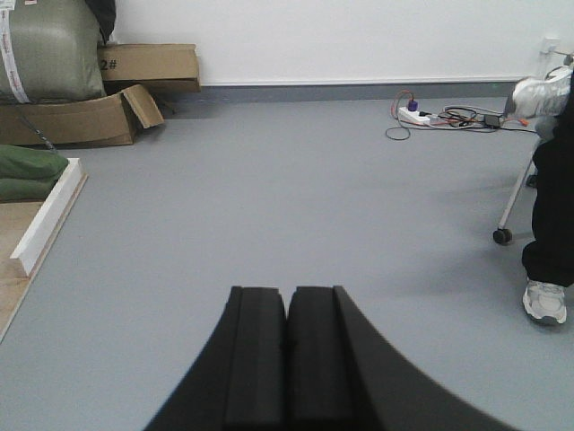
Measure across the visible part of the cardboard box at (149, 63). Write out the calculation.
Actual span ≈ 25.3 cm
Endpoints: (149, 44), (149, 90)
Span in the image = 90 − 44 = 46 px
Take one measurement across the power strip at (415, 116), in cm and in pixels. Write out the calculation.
Actual span ≈ 17.9 cm
Endpoints: (398, 112), (429, 120)
Span in the image = √((429 − 398)² + (120 − 112)²) = 32 px
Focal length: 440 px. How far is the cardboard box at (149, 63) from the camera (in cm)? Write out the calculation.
Depth = focal length × actual span ÷ span in the image = 440 × 25.3 ÷ 46 = 242.0 cm
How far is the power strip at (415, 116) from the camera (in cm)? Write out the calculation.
Depth = focal length × actual span ÷ span in the image = 440 × 17.9 ÷ 32 = 246.1 cm
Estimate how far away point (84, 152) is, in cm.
217.2
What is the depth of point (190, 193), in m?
1.876
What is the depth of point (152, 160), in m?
2.123
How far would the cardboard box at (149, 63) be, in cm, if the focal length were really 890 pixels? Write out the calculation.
Depth = focal length × actual span ÷ span in the image = 890 × 25.3 ÷ 46 = 489.5 cm
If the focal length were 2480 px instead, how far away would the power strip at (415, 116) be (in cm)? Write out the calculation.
Depth = focal length × actual span ÷ span in the image = 2480 × 17.9 ÷ 32 = 1387.2 cm
